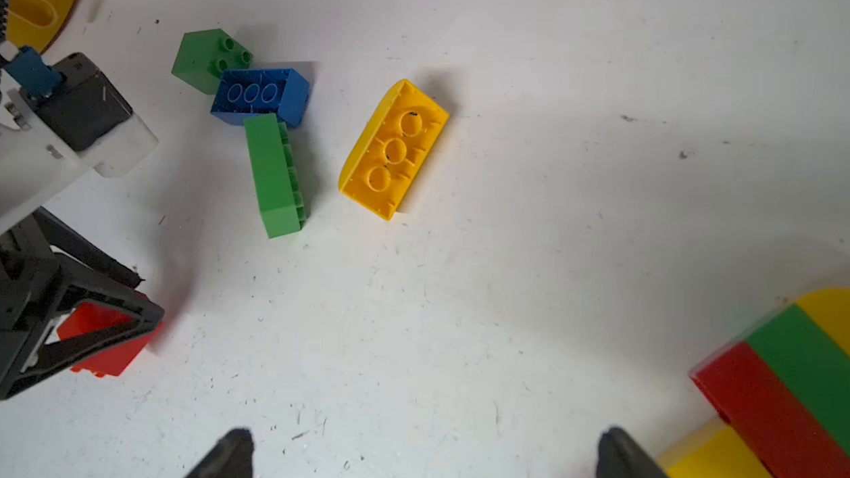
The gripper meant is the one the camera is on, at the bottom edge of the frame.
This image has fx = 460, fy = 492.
In this camera frame, is the small green brick near column 209, row 52 above or below where the gripper is pointing, i.e. should it move up or down?
Should be up.
Give me the side offset to the blue brick near column 255, row 91, measured from the fingertips.
Looks like 11.9 centimetres to the left.
What left-right shift would put the TCP in line with the small green brick near column 209, row 52?
Something like 15.4 centimetres to the left.
What vertical offset, in the gripper frame, lies between the blue brick near column 255, row 91 and the gripper's approach axis?
Go 0.6 centimetres up.
How far forward must the end effector still travel before its fingertips draw level with the blue brick near column 255, row 91?
Roughly 24.5 centimetres ahead of the tips.
